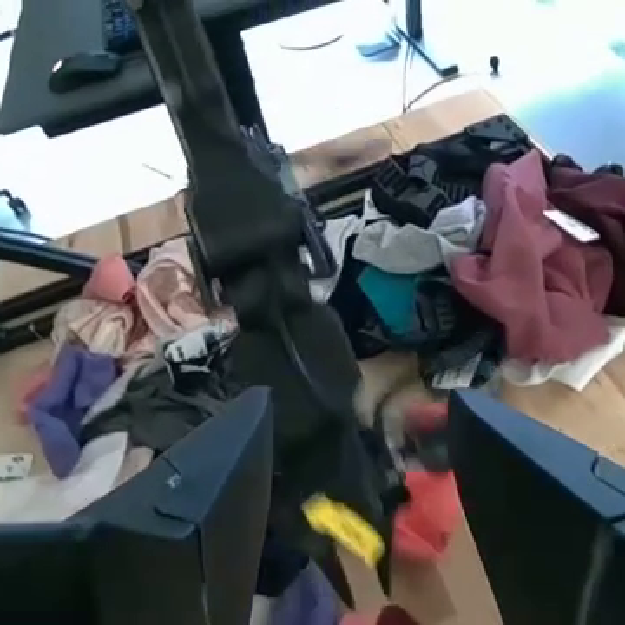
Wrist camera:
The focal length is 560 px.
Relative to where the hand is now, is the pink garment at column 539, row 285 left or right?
Looks like right.

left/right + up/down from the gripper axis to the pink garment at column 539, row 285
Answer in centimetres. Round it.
The gripper should go 18 cm to the right and 9 cm down.

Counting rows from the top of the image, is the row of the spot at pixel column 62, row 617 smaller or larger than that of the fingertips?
The row number is larger for the spot at pixel column 62, row 617.

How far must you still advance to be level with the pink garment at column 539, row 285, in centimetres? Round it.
Around 37 cm to go.

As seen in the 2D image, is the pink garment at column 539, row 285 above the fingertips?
Yes.

